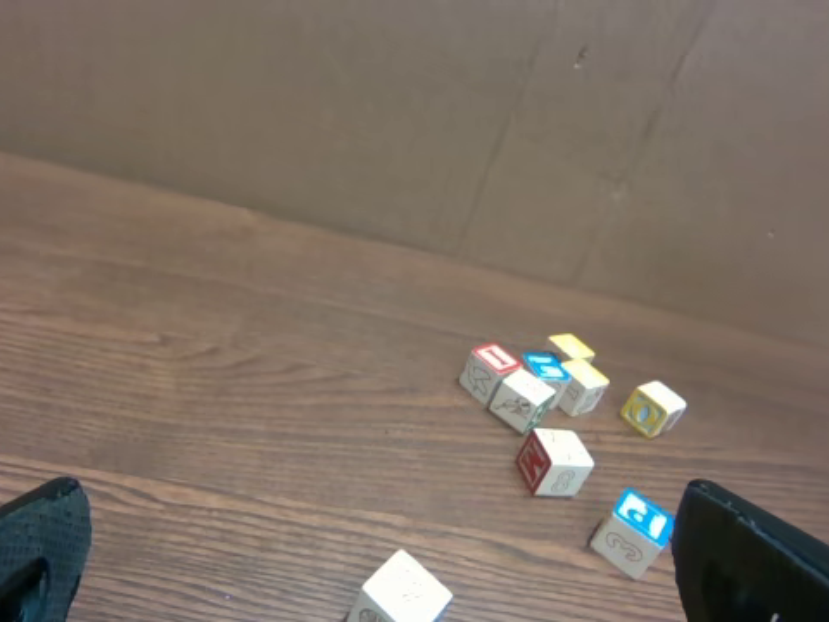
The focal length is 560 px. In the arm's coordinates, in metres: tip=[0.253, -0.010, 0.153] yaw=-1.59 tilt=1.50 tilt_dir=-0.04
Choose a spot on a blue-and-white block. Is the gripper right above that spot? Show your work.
Blue-and-white block: at (631, 538)
Spot straight below the gripper: below the picture
Offset right in the picture: about 0.184 m
Offset up in the picture: about 0.137 m
Picture right, in the arm's axes = (cos(yaw), sin(yaw)) = (cos(-1.59), sin(-1.59)) = (-0.019, -1.000)
Picture up, in the arm's axes = (-sin(yaw), cos(yaw)) = (1.000, -0.019)
Move = offset right * picture right + offset up * picture up = 0.184 * (-0.019, -1.000) + 0.137 * (1.000, -0.019) = (0.134, -0.187) m
New position = tip + move = (0.253, -0.010) + (0.134, -0.187) = (0.387, -0.197) m
Length of the move = sqrt(0.134^2 + (-0.187)^2) = 0.230 m
Lined up (within 0.02 m)? 0.230 >= 0.02, so no
